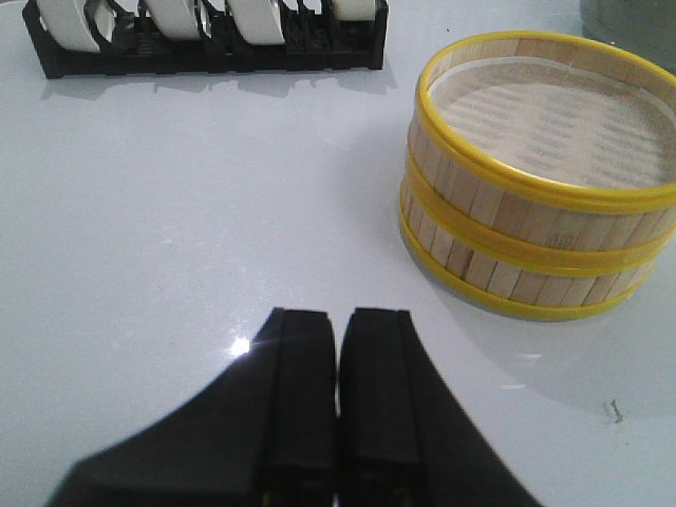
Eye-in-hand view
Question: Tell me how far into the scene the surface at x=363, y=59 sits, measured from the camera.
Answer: 0.652 m

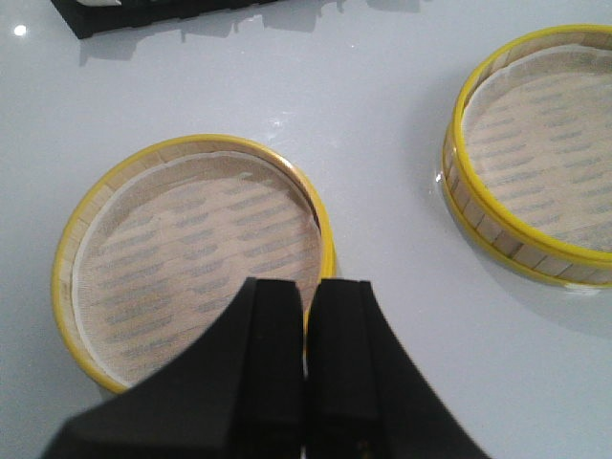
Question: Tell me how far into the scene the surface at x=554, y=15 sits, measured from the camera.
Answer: 0.502 m

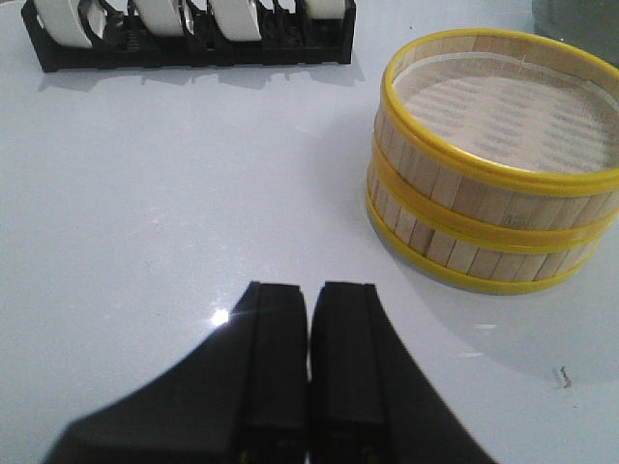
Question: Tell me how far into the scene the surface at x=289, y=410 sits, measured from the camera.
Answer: 0.074 m

